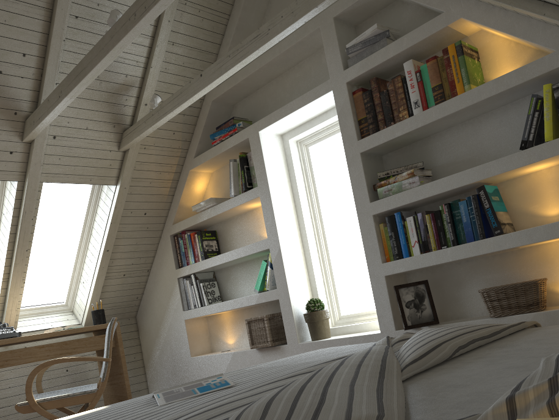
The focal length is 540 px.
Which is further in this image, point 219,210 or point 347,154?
point 219,210

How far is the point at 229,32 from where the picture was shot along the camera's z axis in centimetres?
360

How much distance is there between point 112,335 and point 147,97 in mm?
1521

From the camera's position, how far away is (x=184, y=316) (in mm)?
3978

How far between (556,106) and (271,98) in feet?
5.94

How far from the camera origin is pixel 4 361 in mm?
3214

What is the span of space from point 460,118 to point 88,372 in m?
3.21

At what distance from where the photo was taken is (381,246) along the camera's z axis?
110 inches

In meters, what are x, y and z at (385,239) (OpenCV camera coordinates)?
(0.55, 0.16, 2.79)

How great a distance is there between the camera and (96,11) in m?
3.05

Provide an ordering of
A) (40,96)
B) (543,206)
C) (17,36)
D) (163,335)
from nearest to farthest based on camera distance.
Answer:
(543,206)
(17,36)
(40,96)
(163,335)

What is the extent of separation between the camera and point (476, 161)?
2631 mm

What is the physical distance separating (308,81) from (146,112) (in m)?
1.04

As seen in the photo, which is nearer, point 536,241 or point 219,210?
point 536,241

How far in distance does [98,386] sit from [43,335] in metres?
0.57

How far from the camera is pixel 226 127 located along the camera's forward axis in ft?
11.9

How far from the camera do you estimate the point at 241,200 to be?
3518mm

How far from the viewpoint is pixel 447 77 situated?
2575 mm

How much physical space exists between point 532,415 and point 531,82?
207 cm

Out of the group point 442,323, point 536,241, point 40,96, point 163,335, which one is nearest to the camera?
point 536,241

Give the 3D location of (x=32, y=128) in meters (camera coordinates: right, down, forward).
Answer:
(-1.36, -0.44, 3.02)

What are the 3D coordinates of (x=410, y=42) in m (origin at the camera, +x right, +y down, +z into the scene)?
(0.62, -0.78, 2.68)

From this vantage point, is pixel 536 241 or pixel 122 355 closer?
pixel 536 241
